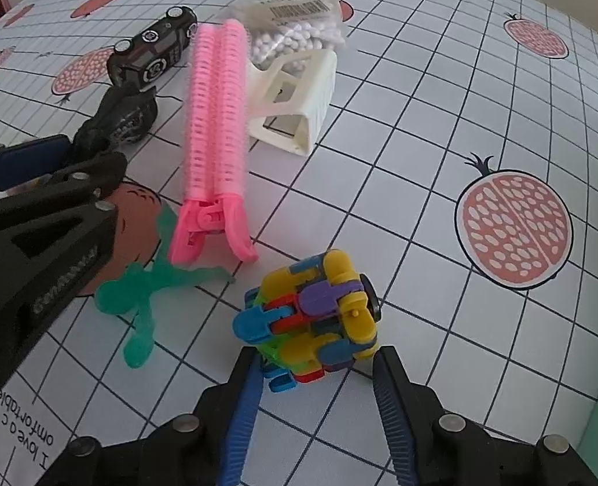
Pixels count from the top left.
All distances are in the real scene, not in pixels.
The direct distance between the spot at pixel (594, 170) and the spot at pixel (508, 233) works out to 93 millimeters.
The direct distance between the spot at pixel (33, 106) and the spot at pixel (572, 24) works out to 526 millimeters.
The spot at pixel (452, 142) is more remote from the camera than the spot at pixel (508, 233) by 24 millimeters.
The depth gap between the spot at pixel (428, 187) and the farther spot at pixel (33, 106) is 66 millimeters.
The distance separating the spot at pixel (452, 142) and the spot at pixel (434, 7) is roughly 165 millimeters.
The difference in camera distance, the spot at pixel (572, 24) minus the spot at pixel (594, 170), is 82 millimeters.
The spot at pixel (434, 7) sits 236 millimeters from the camera.
